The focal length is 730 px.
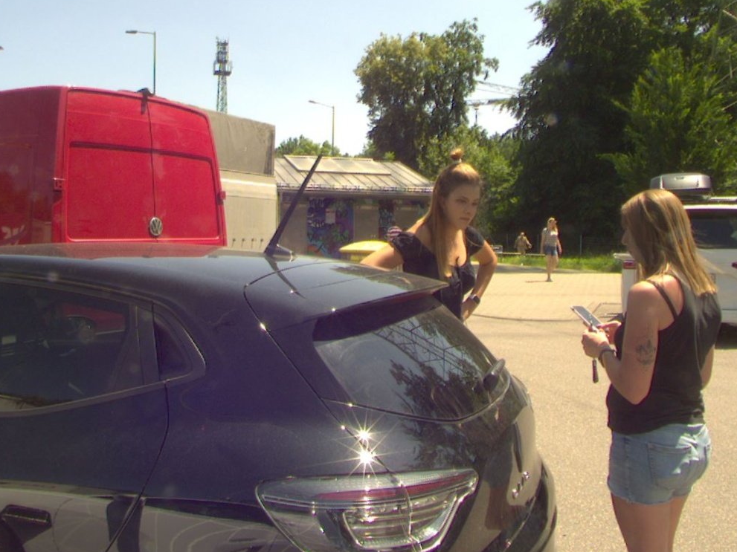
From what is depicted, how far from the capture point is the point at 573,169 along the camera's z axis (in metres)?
53.5

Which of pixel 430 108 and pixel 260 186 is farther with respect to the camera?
pixel 430 108

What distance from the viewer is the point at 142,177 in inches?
207

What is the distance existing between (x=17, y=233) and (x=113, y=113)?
1064mm

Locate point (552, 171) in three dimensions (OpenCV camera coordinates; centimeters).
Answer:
(1300, -725, 5431)

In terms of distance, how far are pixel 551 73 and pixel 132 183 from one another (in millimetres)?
49955

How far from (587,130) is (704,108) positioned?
747 inches

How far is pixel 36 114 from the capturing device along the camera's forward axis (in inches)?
188

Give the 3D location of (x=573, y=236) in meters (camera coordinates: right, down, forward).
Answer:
(14.42, -2.78, 54.50)

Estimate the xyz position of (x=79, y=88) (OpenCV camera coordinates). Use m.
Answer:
(-2.03, -1.26, 4.85)

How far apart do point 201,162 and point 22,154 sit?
149cm

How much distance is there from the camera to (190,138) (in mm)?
5751

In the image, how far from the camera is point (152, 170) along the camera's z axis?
5.36 metres

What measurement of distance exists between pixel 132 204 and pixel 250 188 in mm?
3863

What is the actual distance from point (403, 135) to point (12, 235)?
61346mm

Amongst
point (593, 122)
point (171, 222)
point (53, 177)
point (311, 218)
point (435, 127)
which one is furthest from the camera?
point (435, 127)

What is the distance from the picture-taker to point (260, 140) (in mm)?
9184

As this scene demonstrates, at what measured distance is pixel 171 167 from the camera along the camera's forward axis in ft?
18.2

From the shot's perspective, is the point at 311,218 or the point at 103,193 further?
the point at 311,218

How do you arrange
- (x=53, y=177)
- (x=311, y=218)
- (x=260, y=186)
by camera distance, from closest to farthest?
(x=53, y=177) → (x=260, y=186) → (x=311, y=218)

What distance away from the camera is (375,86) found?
205 ft

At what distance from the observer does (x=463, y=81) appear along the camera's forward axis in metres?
63.9

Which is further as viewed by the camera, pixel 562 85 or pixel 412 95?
pixel 412 95
